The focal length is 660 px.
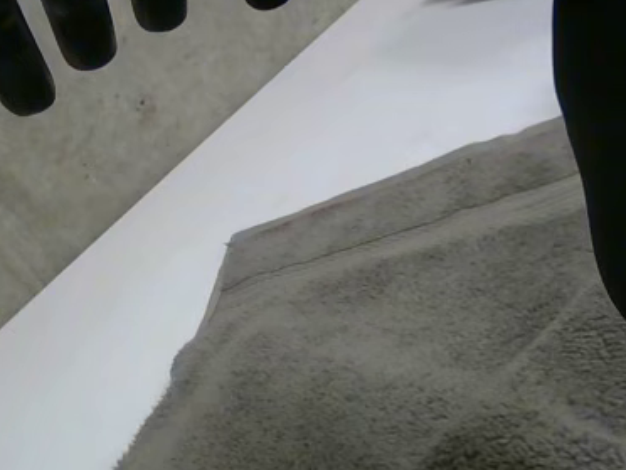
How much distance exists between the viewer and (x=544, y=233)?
0.315m

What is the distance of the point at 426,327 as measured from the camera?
298mm

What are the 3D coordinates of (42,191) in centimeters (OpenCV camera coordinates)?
(-26.6, -4.3, 64.0)

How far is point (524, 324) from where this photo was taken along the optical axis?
27.2 cm

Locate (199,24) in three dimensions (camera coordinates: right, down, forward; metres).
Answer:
(-0.130, -0.240, 0.758)

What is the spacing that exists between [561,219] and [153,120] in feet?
1.682

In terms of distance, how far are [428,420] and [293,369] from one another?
8.3cm

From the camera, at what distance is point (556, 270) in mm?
291

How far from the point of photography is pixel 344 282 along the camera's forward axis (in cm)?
36.4

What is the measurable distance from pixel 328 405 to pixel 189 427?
81 millimetres

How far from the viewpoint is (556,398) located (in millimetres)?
228

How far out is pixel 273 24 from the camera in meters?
0.833

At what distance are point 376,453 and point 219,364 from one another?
0.424ft

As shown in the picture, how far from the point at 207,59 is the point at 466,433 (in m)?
0.630

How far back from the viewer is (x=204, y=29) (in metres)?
0.763

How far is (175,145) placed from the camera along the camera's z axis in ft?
2.435

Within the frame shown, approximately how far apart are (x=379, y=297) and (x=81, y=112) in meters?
0.451

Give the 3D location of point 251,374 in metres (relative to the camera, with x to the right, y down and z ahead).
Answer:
(-0.031, 0.069, 0.323)
